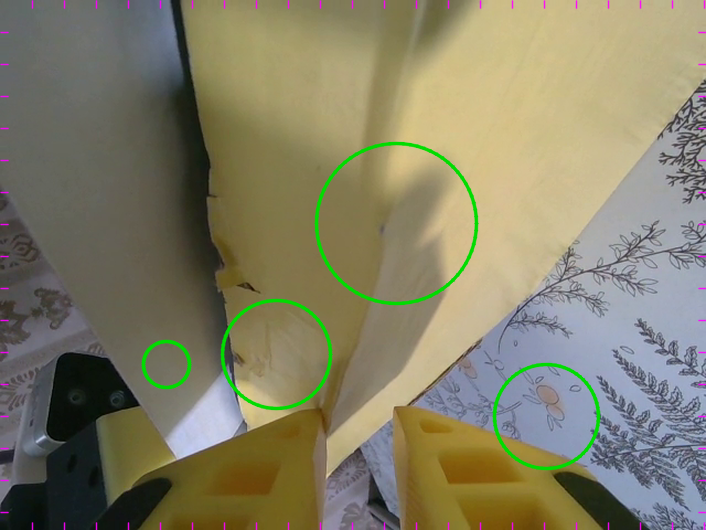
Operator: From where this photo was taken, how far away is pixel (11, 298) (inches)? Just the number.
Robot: 17.9
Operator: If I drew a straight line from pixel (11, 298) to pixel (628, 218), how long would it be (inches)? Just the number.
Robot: 21.9
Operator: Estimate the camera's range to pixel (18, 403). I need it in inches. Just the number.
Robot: 17.4
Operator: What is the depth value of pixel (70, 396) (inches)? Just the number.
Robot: 7.5
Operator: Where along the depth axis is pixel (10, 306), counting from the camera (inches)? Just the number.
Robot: 17.8
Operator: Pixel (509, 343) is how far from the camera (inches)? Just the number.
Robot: 9.0
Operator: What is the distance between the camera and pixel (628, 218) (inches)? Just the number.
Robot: 6.0
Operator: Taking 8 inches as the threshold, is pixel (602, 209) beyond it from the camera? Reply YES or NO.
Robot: NO
